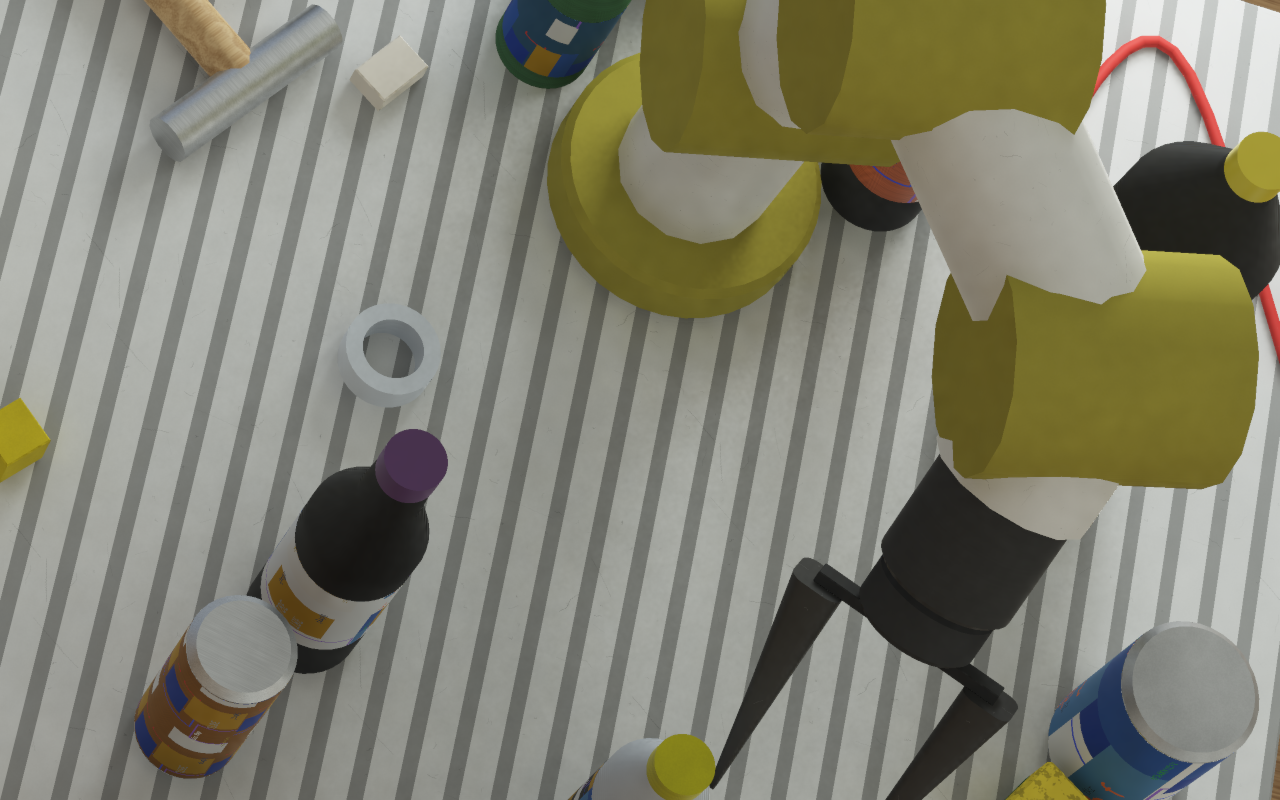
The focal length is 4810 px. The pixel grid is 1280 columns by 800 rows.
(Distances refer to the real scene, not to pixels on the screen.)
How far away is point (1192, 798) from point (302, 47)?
23.76 inches

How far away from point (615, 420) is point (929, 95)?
1.361 feet

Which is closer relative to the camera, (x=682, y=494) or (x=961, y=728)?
(x=961, y=728)

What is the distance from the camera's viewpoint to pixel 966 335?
2.206 metres

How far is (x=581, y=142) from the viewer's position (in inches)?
98.21

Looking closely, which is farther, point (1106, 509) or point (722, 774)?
point (1106, 509)

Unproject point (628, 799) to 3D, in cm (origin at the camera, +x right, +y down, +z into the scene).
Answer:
(-0.5, 18.9, 227.6)

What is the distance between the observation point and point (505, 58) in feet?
8.309

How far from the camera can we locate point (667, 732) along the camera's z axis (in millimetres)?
2430

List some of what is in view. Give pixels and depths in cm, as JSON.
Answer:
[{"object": "can", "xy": [215, 686], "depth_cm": 222.8}]

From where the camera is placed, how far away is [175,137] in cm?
244.2

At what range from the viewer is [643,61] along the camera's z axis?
2401mm

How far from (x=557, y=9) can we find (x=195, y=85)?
0.629 feet

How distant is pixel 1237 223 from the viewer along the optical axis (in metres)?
2.304

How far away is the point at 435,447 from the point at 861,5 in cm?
28.8

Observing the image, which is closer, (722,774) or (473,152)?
(722,774)

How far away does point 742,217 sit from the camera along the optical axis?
2472 millimetres

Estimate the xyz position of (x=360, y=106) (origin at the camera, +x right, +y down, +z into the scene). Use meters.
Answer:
(-0.145, -0.153, 2.504)
